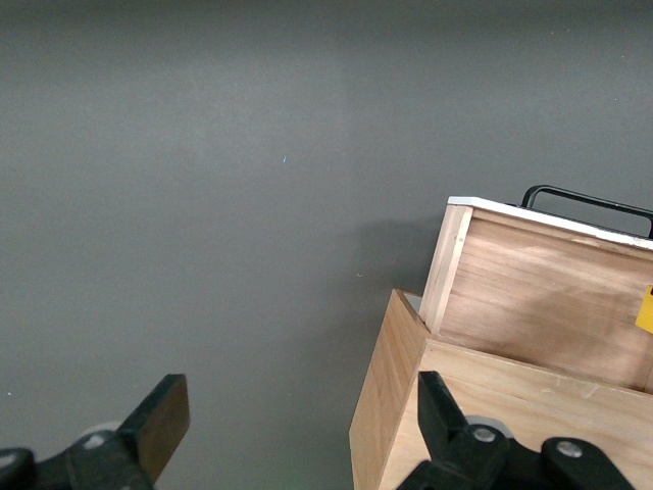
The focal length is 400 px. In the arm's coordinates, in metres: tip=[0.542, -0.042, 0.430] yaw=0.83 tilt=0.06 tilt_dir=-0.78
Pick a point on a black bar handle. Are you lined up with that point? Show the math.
Black bar handle: pixel (529, 198)
Going straight down, the gripper lands at: (323, 248)
Gap right in the picture ≈ 0.233 m
Gap up in the picture ≈ 0.074 m
Picture right, in the arm's axes = (cos(yaw), sin(yaw)) = (cos(0.83), sin(0.83)) = (0.675, 0.738)
Picture up, in the arm's axes = (-sin(yaw), cos(yaw)) = (-0.738, 0.675)
Move = gap right × picture right + gap up × picture up = 0.233 × (0.675, 0.738) + 0.074 × (-0.738, 0.675) = (0.103, 0.222) m
Target = tip + move = (0.542, -0.042) + (0.103, 0.222) = (0.645, 0.180) m
Distance to move = √(0.103² + 0.222²) = 0.245 m
Lined up (within 0.02 m)? 0.245 ≥ 0.02, so no
